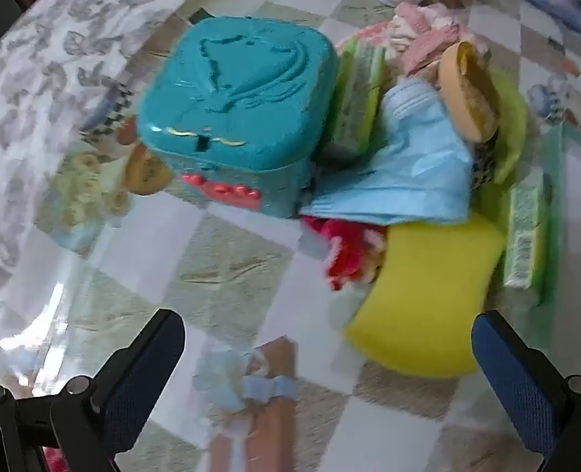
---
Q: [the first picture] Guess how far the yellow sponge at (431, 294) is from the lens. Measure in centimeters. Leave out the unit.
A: 16.2
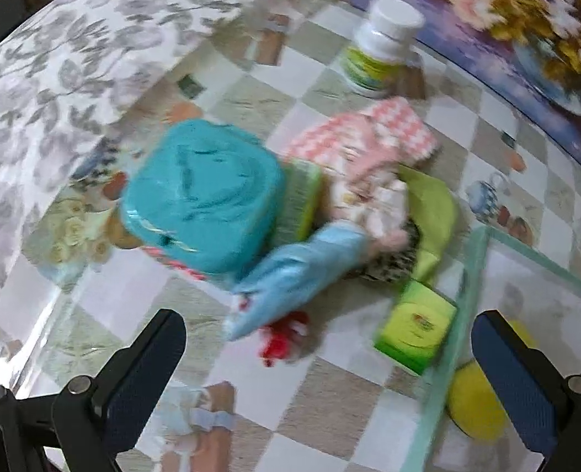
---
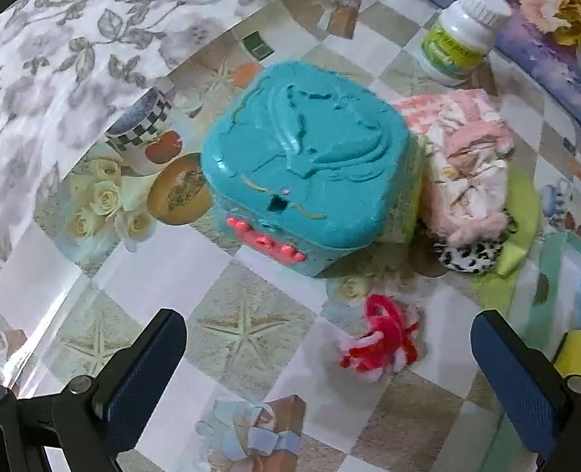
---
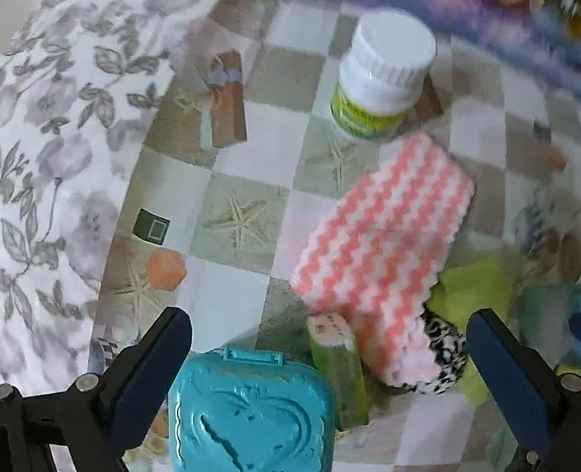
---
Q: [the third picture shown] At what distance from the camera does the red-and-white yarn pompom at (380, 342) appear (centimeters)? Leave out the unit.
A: 17.6
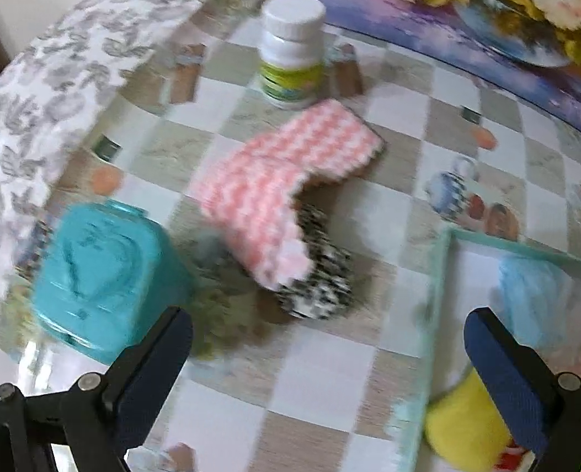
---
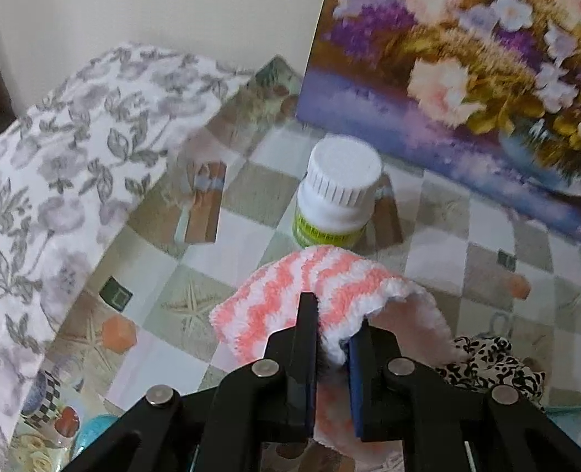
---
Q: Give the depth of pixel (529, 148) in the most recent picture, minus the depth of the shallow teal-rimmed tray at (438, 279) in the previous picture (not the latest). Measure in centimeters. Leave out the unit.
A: 7.9
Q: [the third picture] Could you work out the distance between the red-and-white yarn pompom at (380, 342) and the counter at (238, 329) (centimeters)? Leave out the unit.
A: 8.1
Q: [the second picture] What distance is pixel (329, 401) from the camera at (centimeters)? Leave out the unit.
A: 23.2
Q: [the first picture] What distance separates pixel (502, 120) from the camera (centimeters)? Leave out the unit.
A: 17.7
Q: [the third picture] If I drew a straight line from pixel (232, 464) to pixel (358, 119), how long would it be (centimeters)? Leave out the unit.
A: 19.5
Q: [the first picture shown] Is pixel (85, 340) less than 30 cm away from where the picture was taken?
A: Yes
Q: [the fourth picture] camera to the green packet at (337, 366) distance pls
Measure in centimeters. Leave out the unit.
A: 17.4
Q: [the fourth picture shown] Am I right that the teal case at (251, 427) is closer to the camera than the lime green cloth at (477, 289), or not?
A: Yes
